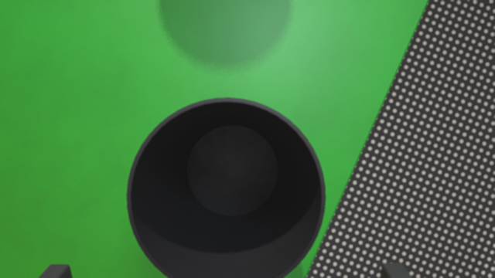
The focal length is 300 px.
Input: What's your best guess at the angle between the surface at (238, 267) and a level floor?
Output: About 88°.
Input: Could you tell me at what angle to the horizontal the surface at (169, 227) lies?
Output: About 87°.
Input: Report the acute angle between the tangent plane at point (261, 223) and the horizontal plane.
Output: About 87°.
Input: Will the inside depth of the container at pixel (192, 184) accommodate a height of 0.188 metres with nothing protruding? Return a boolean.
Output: False
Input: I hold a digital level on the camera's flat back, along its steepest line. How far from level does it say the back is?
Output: About 2°.
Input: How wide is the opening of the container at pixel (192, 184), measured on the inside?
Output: About 0.077 metres.
